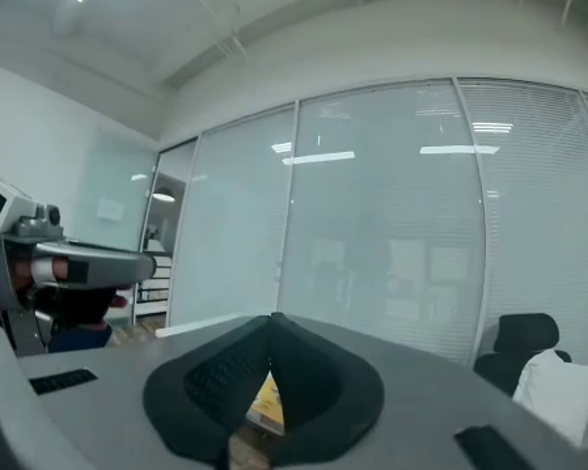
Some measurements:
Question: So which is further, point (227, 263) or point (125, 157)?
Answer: point (125, 157)

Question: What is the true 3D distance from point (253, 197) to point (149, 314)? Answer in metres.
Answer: approximately 2.20 meters

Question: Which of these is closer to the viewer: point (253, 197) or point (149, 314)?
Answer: point (253, 197)

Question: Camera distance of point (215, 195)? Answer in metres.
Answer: approximately 1.48 meters

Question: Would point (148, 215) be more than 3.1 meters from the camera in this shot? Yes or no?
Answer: no

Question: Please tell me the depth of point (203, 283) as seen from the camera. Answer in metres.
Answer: approximately 1.40 meters

